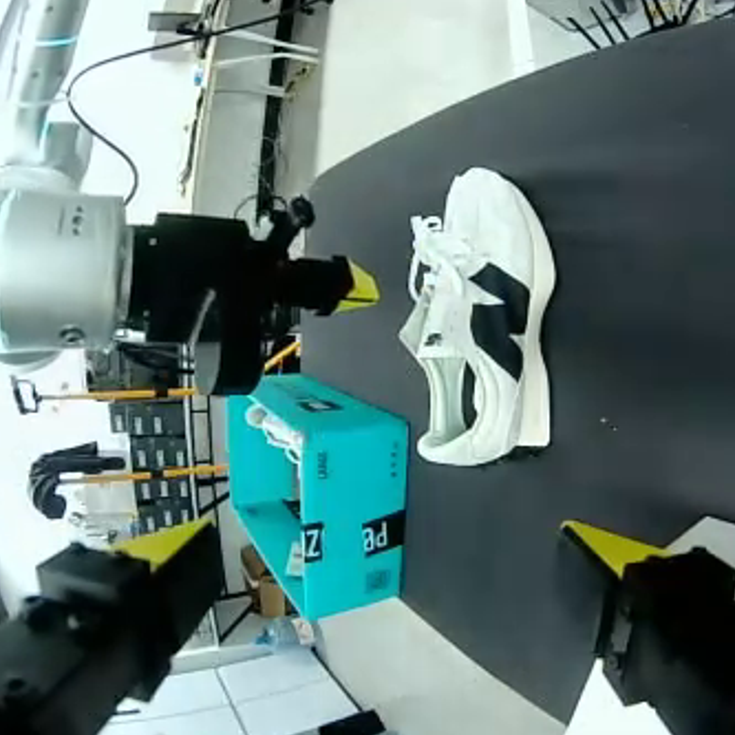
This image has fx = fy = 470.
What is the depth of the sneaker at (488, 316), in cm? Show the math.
Real size ≈ 12.2 cm
Edges: (412, 314), (542, 319)
Apparent size = sqrt((542 - 412)^2 + (319 - 314)^2) = 130 px
Depth = focal length * real size / apparent size = 470 * 12.2 / 130 = 44.1 cm
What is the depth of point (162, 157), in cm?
282.5
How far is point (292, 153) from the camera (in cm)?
302.2
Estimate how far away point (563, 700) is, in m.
0.39
